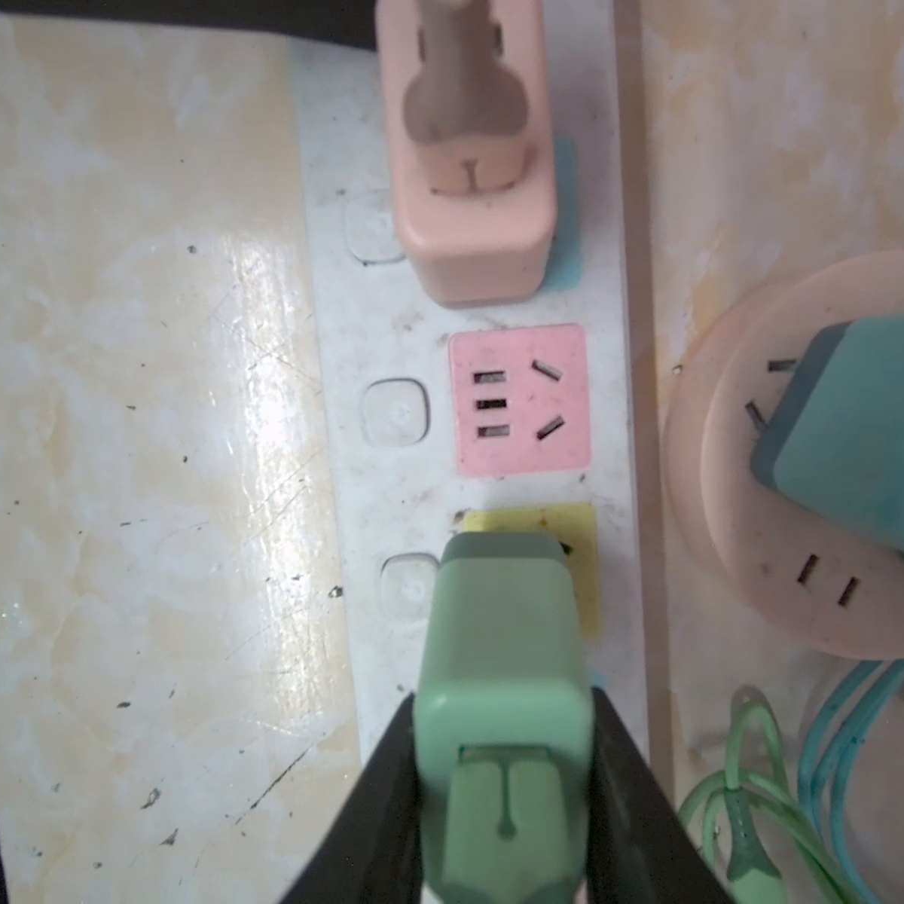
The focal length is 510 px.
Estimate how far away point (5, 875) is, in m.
0.167
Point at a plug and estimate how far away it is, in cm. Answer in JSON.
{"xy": [464, 58], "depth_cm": 5.2}
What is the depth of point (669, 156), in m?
0.152
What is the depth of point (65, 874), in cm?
16.8
